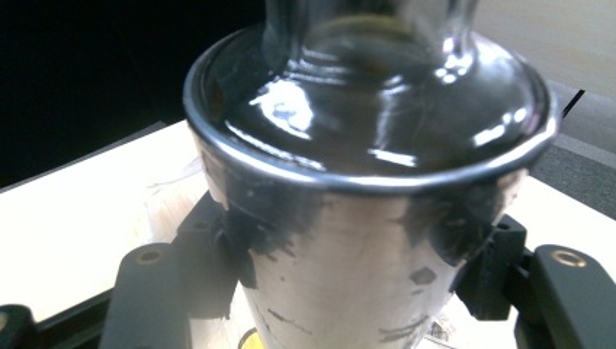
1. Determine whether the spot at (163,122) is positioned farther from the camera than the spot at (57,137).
Yes
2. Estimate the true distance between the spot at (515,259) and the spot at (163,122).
~139 cm
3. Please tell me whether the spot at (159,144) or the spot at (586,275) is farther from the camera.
The spot at (159,144)
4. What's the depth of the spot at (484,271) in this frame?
~7 cm
